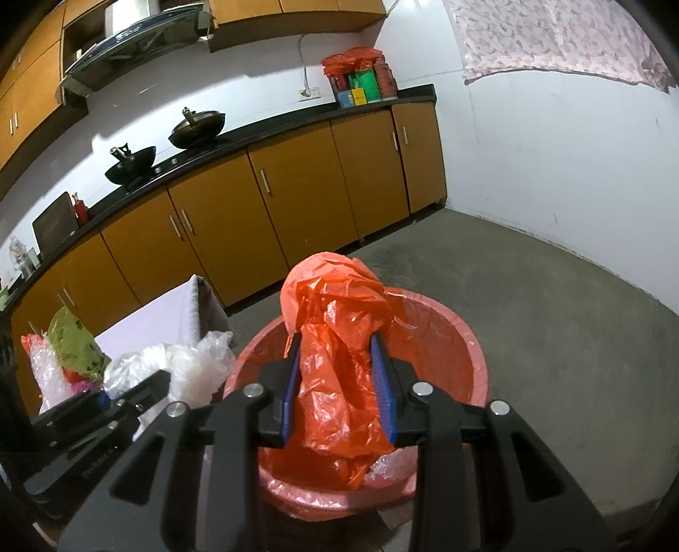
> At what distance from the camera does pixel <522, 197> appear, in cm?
106.1 centimeters
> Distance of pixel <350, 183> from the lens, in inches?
48.0 inches
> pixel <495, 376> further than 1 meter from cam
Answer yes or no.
No
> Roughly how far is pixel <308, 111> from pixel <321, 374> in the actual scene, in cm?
176.7 centimeters
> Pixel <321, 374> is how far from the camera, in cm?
9.4 centimeters
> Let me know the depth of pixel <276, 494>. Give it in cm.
14.6 centimeters
